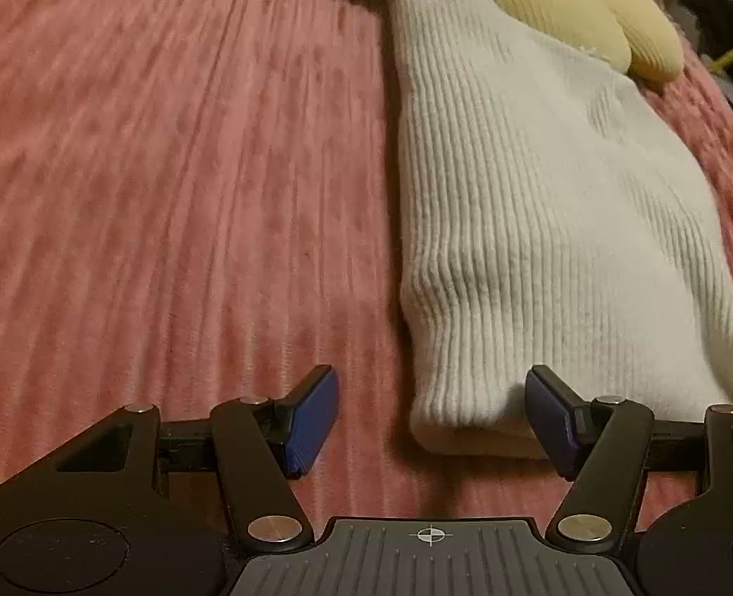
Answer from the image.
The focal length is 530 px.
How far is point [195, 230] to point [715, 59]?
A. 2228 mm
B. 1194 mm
A
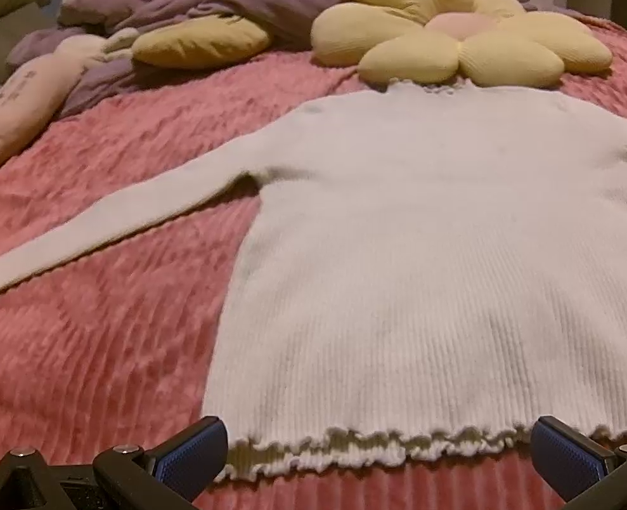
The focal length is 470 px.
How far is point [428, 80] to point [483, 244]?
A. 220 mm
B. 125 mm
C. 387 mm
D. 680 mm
C
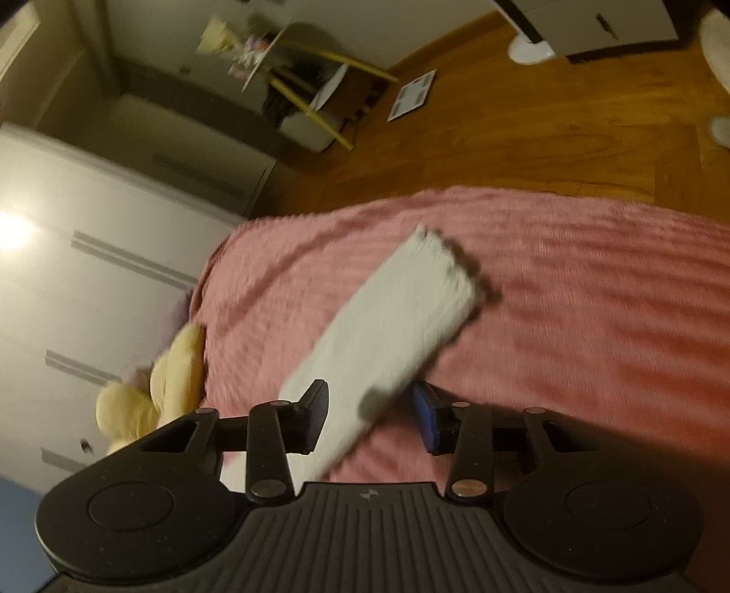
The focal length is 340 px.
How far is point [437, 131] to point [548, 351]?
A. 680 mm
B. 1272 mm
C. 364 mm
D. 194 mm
B
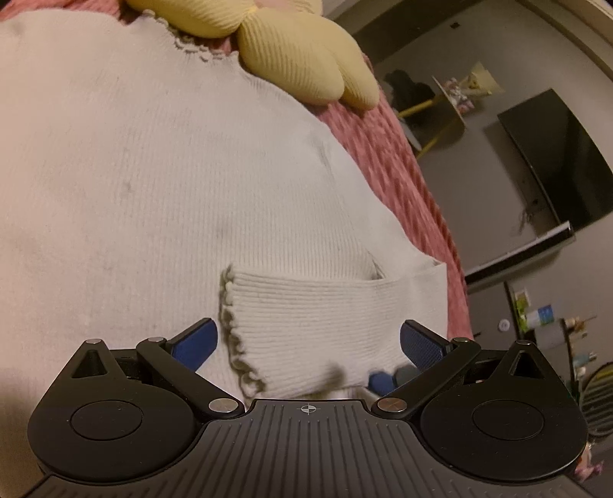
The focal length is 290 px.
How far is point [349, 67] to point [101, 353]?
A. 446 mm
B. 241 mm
A
